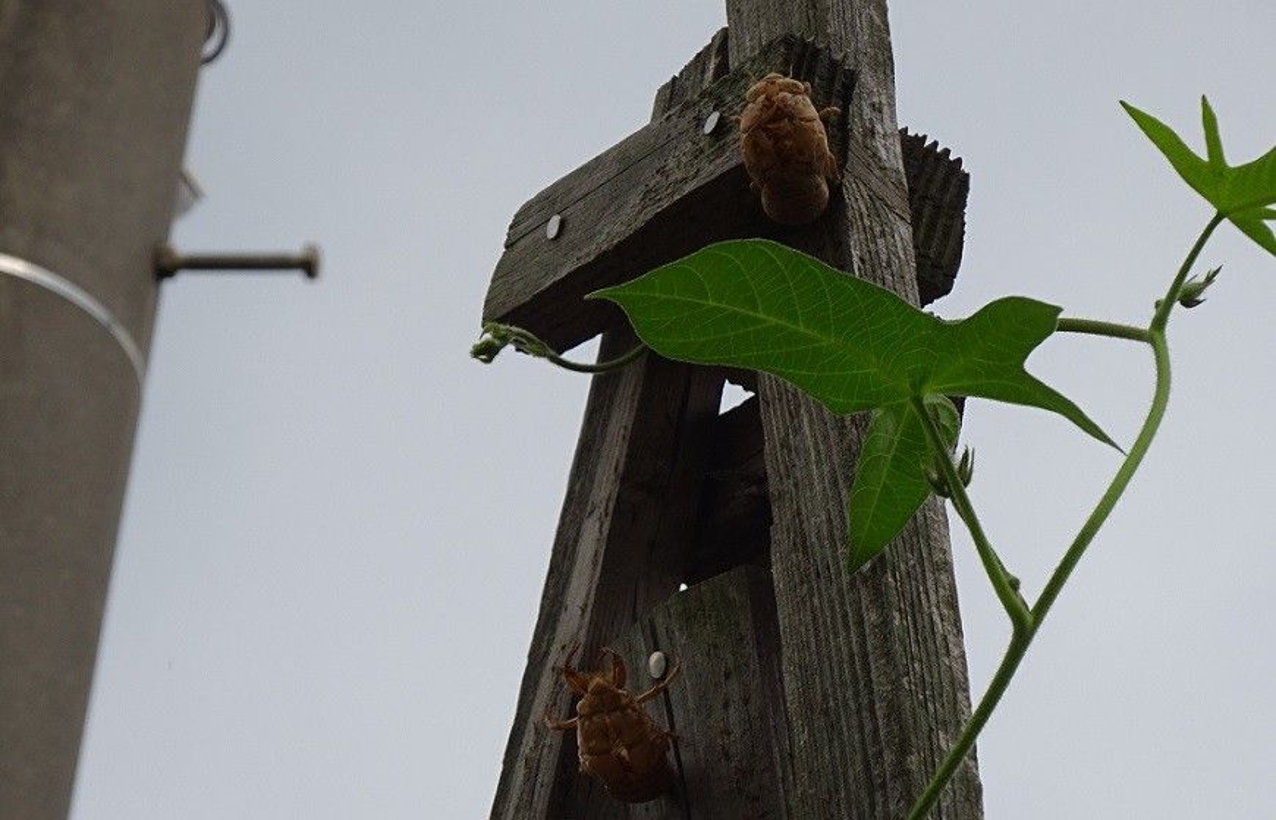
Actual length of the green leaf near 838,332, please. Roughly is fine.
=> around 82 mm
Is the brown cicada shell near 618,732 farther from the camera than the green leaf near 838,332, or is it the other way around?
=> the brown cicada shell
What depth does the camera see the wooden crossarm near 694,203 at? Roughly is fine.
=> around 550 mm
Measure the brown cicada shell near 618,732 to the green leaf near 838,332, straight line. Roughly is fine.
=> around 123 mm
